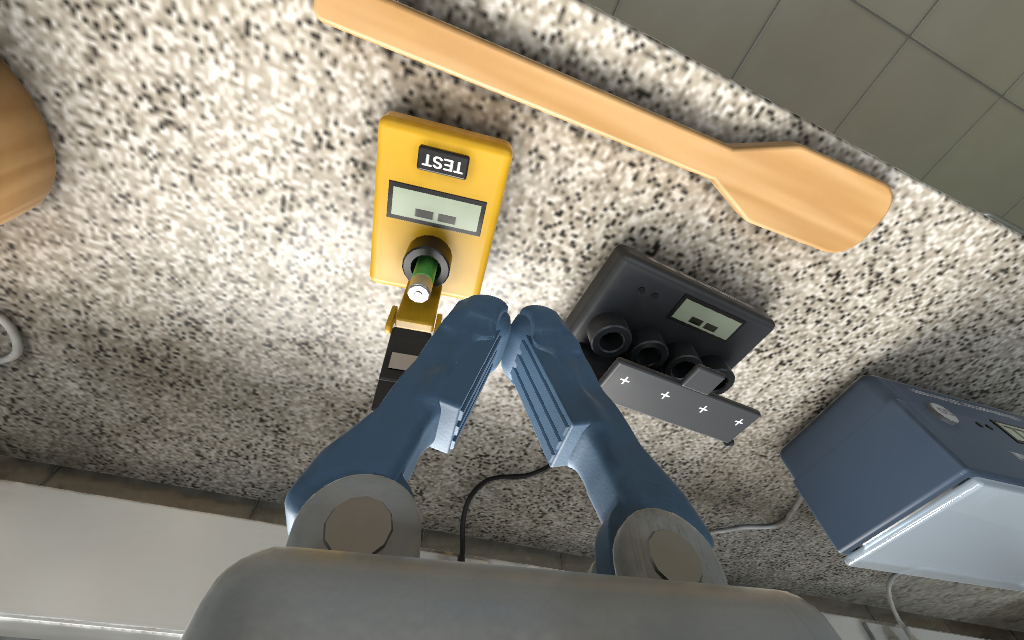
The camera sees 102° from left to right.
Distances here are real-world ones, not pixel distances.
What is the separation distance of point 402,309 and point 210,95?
16.8 cm

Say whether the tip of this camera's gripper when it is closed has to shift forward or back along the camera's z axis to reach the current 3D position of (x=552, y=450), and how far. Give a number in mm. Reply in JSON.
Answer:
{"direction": "back", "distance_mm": 28}

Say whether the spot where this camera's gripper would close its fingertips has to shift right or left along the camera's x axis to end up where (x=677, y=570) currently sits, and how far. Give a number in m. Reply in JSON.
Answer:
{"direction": "right", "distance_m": 0.028}

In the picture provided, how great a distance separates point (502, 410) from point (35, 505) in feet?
1.397

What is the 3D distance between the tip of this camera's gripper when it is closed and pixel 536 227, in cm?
19.0

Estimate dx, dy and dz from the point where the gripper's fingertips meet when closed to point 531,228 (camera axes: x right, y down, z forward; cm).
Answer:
(1.6, -6.9, 17.6)

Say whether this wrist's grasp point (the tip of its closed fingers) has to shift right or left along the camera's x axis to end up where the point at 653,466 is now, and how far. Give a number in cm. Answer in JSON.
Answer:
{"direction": "right", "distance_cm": 3.1}

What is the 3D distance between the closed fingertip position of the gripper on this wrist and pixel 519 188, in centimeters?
18.4

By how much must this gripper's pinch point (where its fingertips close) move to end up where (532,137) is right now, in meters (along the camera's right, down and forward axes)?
(0.015, -0.119, 0.140)

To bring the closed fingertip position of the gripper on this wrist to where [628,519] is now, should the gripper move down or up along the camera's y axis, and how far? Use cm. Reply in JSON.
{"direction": "down", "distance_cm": 3.2}

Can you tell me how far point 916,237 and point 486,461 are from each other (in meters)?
0.423

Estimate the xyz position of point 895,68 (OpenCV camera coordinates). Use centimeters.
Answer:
(92.8, -60.9, 100.1)

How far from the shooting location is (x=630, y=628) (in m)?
0.044

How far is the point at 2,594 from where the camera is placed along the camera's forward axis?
0.322 metres

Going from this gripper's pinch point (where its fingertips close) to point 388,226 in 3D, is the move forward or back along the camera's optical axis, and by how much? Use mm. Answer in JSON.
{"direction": "forward", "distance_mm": 147}

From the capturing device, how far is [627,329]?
0.994 feet

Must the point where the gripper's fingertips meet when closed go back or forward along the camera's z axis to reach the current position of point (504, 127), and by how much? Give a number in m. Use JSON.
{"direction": "forward", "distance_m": 0.136}

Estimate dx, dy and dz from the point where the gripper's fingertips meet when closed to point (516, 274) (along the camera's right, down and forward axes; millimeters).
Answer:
(5, -38, 198)

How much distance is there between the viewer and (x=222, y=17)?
0.734ft

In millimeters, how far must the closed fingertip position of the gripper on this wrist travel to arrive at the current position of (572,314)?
215
